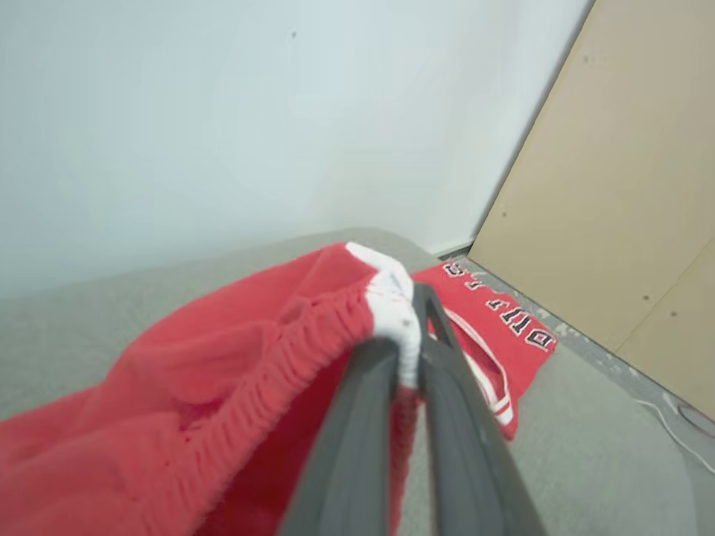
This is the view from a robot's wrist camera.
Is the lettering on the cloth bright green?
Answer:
No, the lettering is white
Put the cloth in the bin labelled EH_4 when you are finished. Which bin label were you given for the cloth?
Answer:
EH_4
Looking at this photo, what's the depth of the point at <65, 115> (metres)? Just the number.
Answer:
0.372
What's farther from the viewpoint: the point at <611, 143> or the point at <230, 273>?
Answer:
point at <611, 143>
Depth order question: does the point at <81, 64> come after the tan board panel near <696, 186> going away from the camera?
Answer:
no
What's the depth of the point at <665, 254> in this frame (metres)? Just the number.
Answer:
0.852
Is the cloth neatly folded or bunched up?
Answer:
Bunched up
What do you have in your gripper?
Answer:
Red fabric with white trim
